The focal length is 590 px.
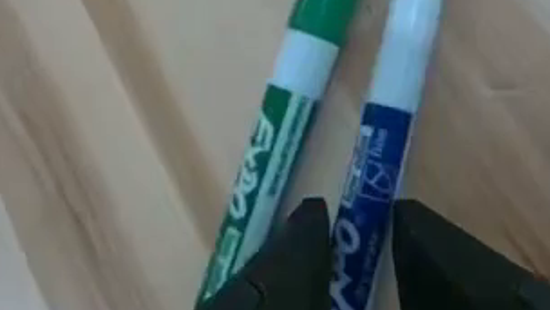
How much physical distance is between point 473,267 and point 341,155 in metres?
0.046

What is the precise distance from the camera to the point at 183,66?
131mm

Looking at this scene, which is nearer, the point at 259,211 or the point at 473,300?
the point at 473,300

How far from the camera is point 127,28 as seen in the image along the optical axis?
0.137m

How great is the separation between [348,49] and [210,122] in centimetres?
3.4

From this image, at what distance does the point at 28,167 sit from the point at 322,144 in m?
0.075

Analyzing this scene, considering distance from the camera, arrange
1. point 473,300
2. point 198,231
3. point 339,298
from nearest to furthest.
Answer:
point 473,300, point 339,298, point 198,231

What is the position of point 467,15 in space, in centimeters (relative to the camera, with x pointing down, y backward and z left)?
(-2.7, -11.0, -3.7)

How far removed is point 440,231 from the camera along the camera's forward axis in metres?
0.090

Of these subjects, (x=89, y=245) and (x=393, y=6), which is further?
(x=89, y=245)

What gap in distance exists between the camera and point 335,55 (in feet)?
0.371

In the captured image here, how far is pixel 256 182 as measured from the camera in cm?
11.3

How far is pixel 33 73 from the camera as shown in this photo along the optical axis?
0.146m

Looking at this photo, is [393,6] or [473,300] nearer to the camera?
[473,300]

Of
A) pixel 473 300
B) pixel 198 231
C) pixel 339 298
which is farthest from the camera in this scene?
pixel 198 231

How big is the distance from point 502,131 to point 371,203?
0.028m

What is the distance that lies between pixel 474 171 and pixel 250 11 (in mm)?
57

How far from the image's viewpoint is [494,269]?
0.076m

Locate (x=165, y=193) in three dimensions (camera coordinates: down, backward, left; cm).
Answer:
(0.8, -13.2, 2.4)

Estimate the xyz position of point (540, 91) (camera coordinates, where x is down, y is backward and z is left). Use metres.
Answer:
(-0.012, -0.105, -0.049)

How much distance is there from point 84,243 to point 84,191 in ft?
0.040

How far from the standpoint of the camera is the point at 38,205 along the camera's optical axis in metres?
0.144

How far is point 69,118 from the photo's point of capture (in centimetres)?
14.2
